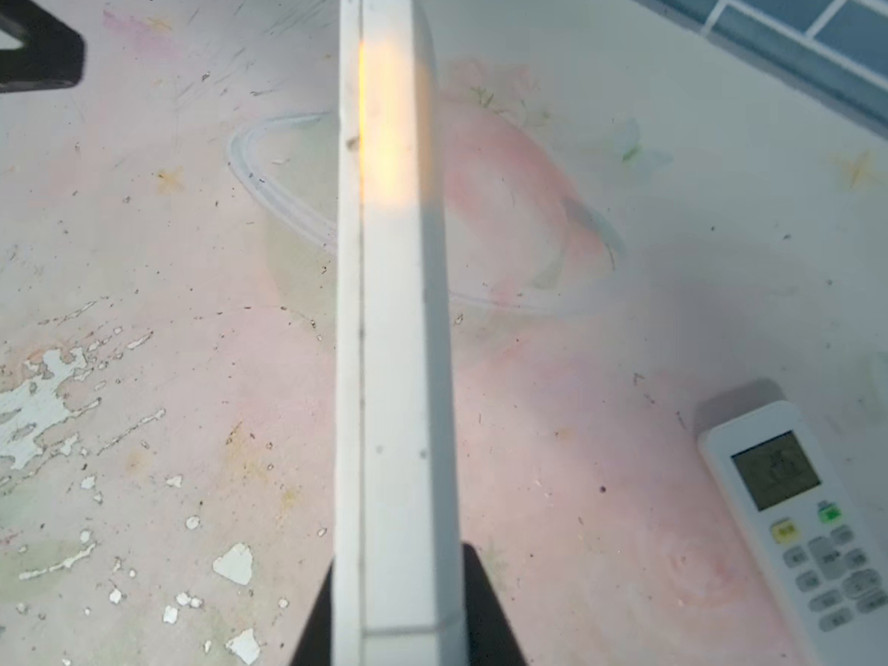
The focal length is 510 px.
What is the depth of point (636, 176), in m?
0.345
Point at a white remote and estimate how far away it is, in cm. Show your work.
Pixel: (858, 625)
Opposite edges: (771, 588), (871, 534)
Span in pixels = √((871 − 771)² + (588 − 534)²) = 114 px
Actual span ≈ 5.9 cm
Distance from the camera = focal length × actual span / span in pixels = 510 × 5.9 / 114 = 26.4 cm
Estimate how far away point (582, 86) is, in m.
0.371
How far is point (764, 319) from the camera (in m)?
0.309
